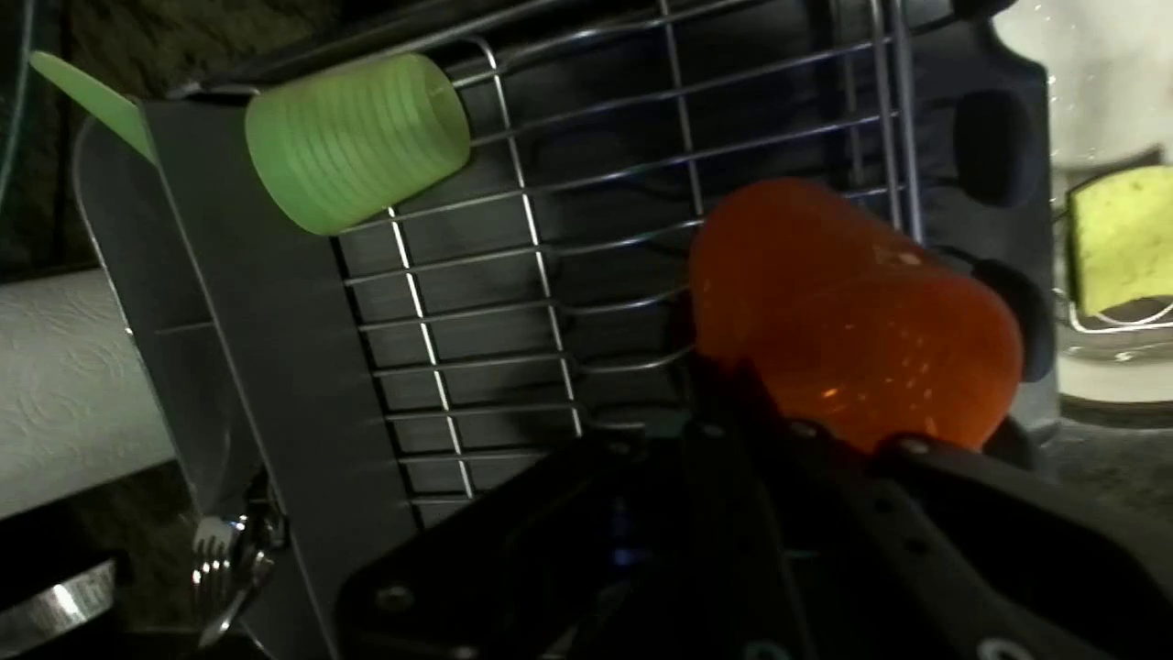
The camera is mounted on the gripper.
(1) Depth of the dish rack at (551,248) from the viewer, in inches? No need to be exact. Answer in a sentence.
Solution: The dish rack at (551,248) appears at a camera distance of 14 inches.
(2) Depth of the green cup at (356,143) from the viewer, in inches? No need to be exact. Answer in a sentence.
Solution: The green cup at (356,143) appears at a camera distance of 12 inches.
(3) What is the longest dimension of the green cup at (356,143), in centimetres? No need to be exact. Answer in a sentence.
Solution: The maximum extent of the green cup at (356,143) is roughly 10 centimetres.
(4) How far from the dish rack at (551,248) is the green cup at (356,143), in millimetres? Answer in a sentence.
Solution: The real-world distance between the green cup at (356,143) and the dish rack at (551,248) is approximately 111 millimetres.
